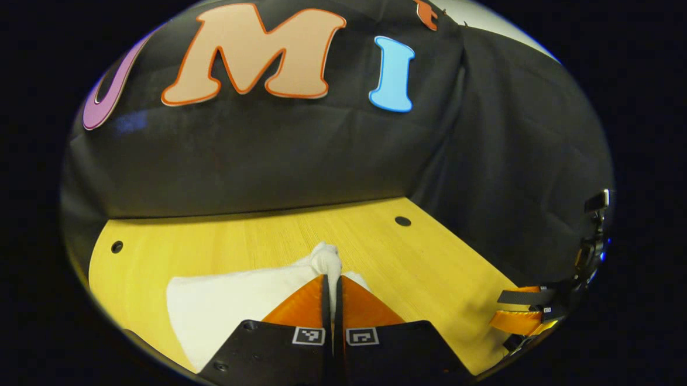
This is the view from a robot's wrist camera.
Seen from the camera, the surface at column 389, row 212 lies at a depth of 585 millimeters.
Seen from the camera, the surface at column 378, row 164 lies at a depth of 523 millimeters.
In camera coordinates, the surface at column 403, row 194 has a depth of 662 millimeters.
